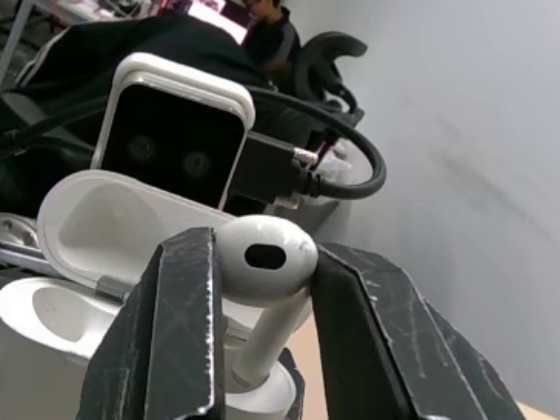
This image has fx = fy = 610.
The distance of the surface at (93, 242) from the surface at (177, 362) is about 10.2cm.
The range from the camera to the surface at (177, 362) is 6.3cm.
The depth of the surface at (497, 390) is 6.5cm.
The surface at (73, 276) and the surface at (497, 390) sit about 11.6cm from each other.
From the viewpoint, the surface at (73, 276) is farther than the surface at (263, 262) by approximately 5.6cm.
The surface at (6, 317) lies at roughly 11.5cm from the camera.
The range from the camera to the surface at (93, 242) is 15.6cm.
